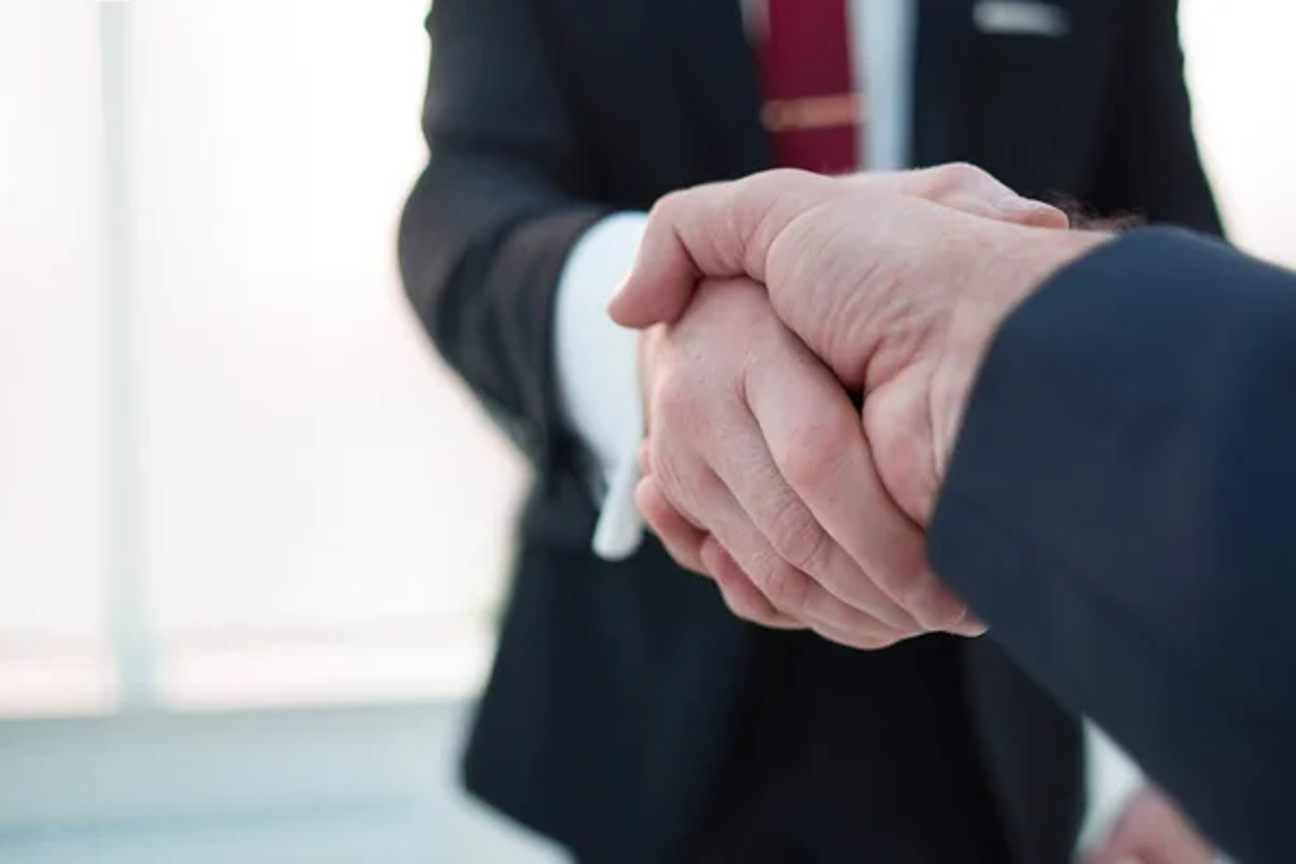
Question: Tell me if pixel column 638, row 675 is farther away than the white shirt cuff at column 603, row 374. Yes or no?
Answer: yes

Question: Estimate the true distance between the white shirt cuff at column 603, row 374 and pixel column 927, row 435. A rough figure will do.
Answer: 18cm

Question: Is the gap between the camera and pixel column 521, row 31 smaller than 77cm? Yes or no?
Answer: yes

Question: i need the depth for pixel column 927, row 435
A rough figure will do.
Answer: 37cm

